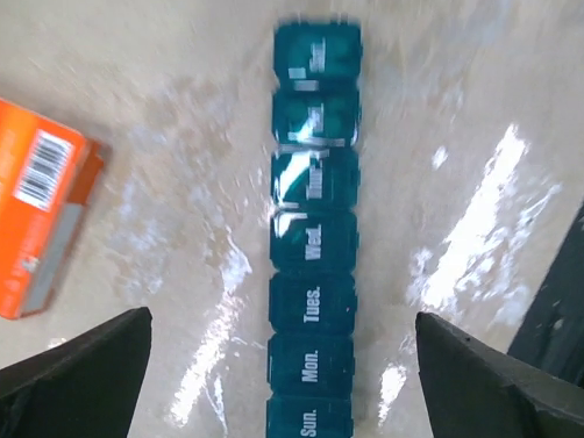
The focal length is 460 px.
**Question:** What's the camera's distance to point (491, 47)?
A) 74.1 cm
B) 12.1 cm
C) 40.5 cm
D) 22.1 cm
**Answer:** D) 22.1 cm

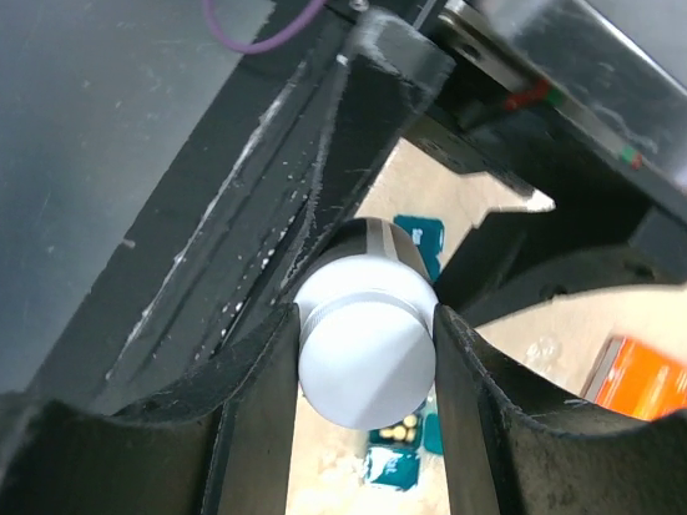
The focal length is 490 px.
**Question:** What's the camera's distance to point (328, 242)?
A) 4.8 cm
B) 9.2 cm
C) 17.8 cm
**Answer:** C) 17.8 cm

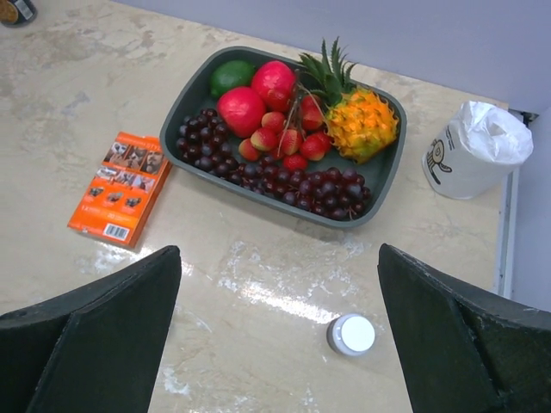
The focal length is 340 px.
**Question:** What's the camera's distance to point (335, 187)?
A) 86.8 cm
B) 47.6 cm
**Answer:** B) 47.6 cm

